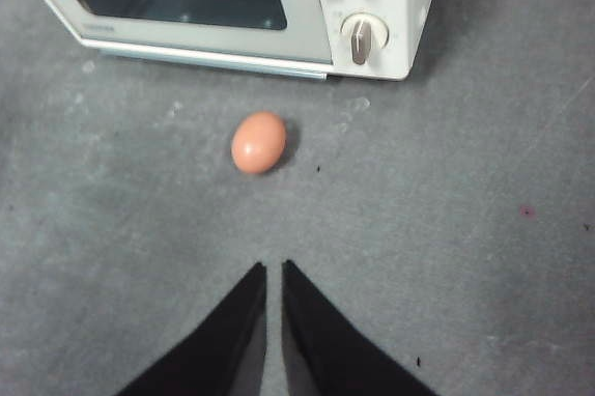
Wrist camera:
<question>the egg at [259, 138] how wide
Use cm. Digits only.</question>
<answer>4.5</answer>
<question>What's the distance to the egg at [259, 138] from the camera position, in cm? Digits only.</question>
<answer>38.6</answer>
